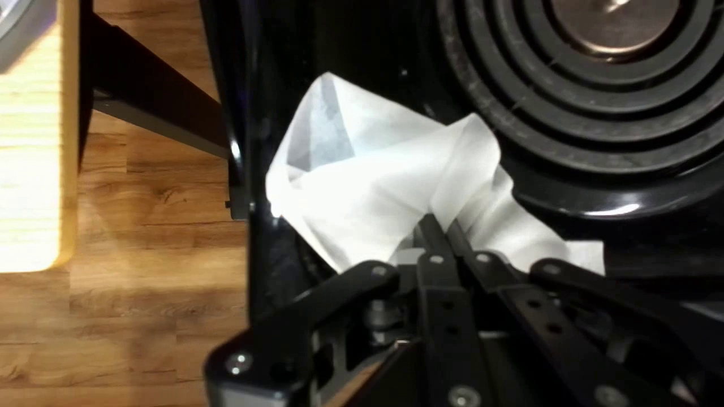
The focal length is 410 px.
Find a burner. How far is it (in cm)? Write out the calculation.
Position in the image: (612, 26)
Edges: (563, 28), (666, 28)
Apparent size = 666 - 563 = 103 px
Actual size ≈ 4.1 cm
Distance = focal length * actual size / apparent size = 410 * 4.1 / 103 = 16.3 cm
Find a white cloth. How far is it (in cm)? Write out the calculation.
Position in the image: (375, 167)
Edges: (275, 156), (602, 248)
Apparent size = sqrt((602 - 275)^2 + (248 - 156)^2) = 340 px
Actual size ≈ 14.0 cm
Distance = focal length * actual size / apparent size = 410 * 14.0 / 340 = 16.9 cm
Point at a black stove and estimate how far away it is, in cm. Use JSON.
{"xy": [586, 75], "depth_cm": 16.6}
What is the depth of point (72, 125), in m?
0.296
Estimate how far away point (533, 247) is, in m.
0.167
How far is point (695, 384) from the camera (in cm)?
8.8
